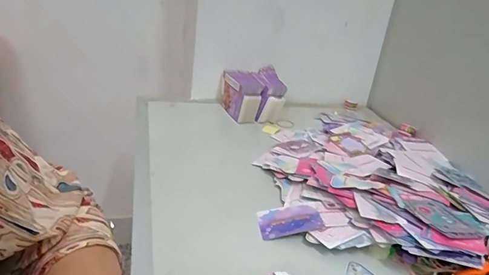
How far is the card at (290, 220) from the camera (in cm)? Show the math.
Edges: (258, 227), (320, 214)
Real size: about 9.1 cm
Apparent size = sqrt((320 - 258)^2 + (227 - 214)^2) = 63 px
Focal length: about 390 px
Depth = focal length * real size / apparent size = 390 * 9.1 / 63 = 56.3 cm
